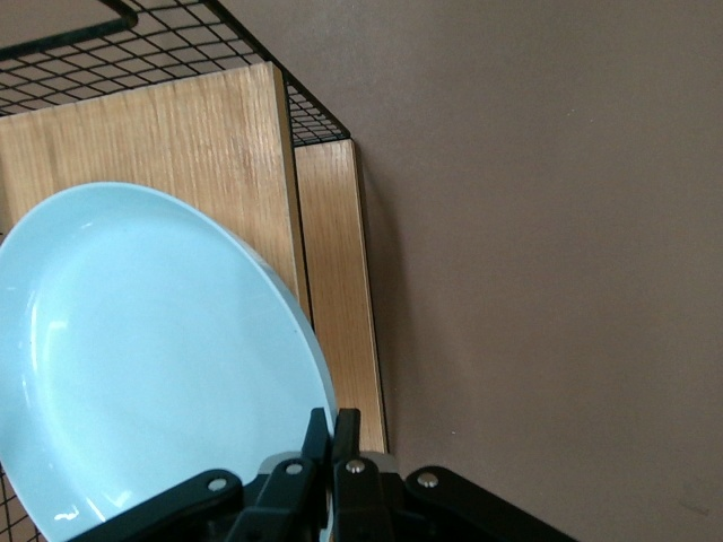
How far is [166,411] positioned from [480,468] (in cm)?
25.1

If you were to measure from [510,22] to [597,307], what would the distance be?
0.214m

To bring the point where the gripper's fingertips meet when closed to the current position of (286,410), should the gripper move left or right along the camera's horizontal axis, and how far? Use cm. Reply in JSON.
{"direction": "left", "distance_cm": 2.0}

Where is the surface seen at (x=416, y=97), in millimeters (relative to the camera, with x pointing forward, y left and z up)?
(326, -39, 131)

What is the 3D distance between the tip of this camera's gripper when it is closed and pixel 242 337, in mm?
52

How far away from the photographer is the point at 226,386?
17.9 centimetres

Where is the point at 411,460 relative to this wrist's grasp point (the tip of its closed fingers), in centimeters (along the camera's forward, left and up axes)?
(18.8, -4.9, -9.2)

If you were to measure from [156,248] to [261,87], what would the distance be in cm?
7.9

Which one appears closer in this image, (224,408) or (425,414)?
(224,408)

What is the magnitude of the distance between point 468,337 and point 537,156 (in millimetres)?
142

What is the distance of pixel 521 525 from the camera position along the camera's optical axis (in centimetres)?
9.2

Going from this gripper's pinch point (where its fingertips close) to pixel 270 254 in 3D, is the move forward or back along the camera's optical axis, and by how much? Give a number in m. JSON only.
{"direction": "forward", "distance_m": 0.023}

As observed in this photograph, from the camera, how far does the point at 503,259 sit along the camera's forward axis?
32.5 cm

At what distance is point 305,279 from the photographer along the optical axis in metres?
0.195

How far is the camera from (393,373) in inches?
13.63

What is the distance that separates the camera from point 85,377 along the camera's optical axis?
19.3 centimetres

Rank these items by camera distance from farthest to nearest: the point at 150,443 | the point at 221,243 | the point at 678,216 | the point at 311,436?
1. the point at 678,216
2. the point at 150,443
3. the point at 221,243
4. the point at 311,436

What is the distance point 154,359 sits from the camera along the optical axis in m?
0.185

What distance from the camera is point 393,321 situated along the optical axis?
13.45 inches

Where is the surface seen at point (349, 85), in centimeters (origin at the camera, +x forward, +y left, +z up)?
(33.4, 1.1, 14.4)

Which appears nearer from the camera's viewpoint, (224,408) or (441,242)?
(224,408)

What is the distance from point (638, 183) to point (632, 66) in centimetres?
8.0

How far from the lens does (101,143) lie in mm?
199

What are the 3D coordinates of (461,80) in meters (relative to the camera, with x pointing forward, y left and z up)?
(0.319, -0.071, 0.141)

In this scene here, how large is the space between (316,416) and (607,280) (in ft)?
0.828

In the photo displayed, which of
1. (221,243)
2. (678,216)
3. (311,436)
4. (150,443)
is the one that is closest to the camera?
(311,436)

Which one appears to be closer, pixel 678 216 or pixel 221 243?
pixel 221 243
